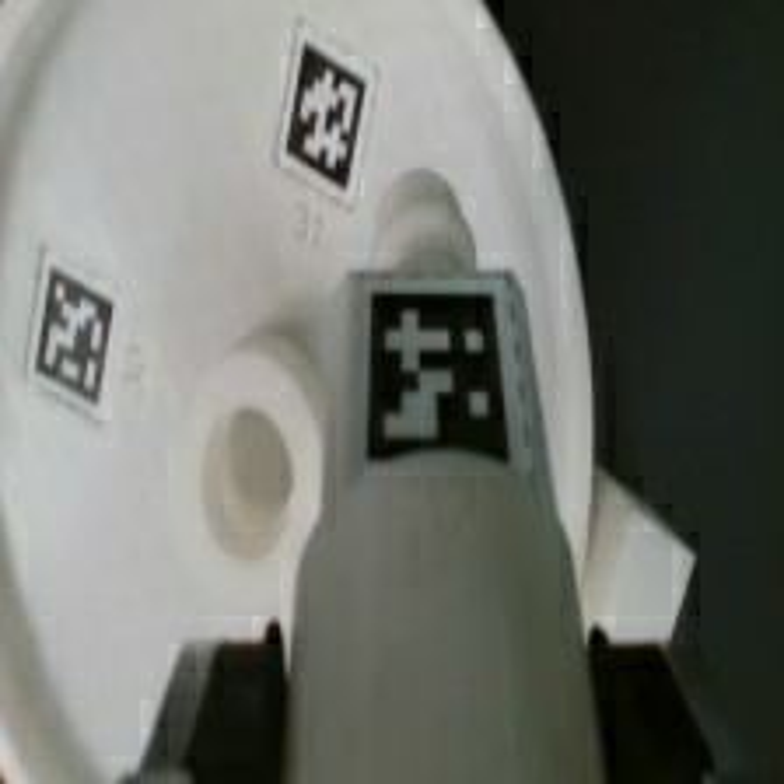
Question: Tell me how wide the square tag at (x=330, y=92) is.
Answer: 2.7 cm

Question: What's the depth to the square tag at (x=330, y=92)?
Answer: 17.3 cm

